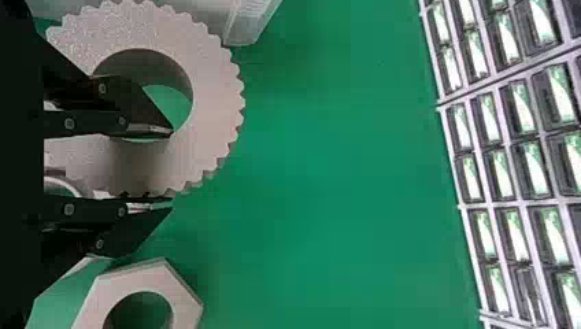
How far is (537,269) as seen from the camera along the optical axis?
14.67 inches

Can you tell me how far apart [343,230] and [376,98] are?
0.670 feet

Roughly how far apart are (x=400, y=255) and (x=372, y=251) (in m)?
0.049

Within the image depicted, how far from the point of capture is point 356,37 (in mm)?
447

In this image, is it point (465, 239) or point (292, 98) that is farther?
point (465, 239)

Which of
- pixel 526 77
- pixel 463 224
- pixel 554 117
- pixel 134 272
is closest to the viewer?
pixel 134 272

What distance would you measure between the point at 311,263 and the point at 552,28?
39.3cm

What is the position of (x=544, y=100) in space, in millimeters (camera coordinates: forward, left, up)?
(348, -300, 79)

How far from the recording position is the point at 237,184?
33.4 cm

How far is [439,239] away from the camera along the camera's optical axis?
1.448 ft

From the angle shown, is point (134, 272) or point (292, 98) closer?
point (134, 272)

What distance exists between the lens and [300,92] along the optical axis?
38.9 centimetres

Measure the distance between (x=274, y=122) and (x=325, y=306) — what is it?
22.9cm

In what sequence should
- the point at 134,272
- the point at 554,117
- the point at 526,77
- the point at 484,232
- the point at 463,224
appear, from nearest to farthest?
the point at 134,272
the point at 554,117
the point at 526,77
the point at 484,232
the point at 463,224

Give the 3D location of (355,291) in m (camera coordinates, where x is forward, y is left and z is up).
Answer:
(0.370, -0.080, -0.156)

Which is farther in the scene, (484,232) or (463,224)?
(463,224)

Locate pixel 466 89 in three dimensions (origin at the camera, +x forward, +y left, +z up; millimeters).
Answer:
(445, -265, 117)

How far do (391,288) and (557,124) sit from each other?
0.279m

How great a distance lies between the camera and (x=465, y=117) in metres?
0.441

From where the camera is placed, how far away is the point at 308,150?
0.379 metres

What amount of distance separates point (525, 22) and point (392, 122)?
0.198 metres

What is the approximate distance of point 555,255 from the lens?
1.164 feet

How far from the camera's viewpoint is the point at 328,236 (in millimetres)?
368
